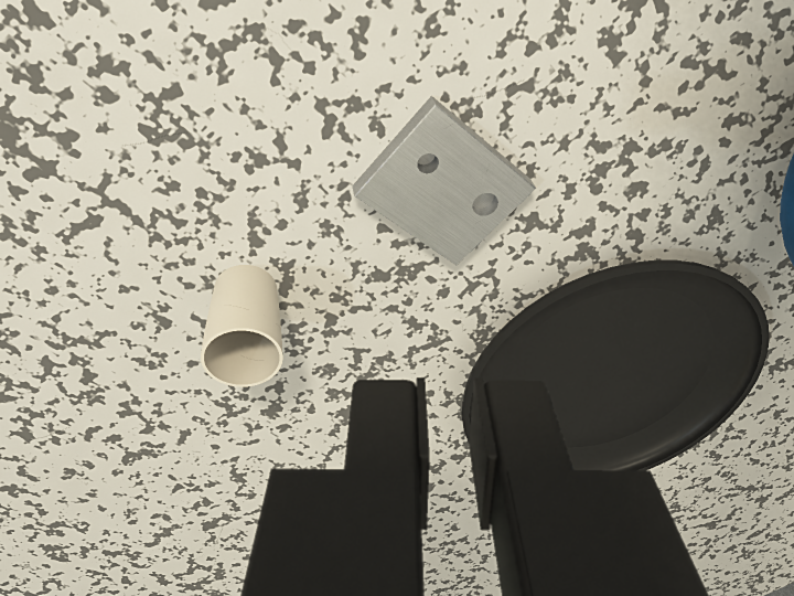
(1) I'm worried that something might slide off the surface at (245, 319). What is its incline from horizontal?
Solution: 89°
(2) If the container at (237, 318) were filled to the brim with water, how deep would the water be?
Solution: 42 mm
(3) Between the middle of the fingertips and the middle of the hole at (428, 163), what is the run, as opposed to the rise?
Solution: 42 mm
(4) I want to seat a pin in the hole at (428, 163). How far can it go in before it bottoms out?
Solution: 8 mm
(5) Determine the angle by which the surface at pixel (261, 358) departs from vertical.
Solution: 2°
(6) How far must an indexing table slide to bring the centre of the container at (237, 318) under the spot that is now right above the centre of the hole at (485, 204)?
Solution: 120 mm
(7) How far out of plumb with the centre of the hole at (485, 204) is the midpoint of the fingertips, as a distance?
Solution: 76 mm
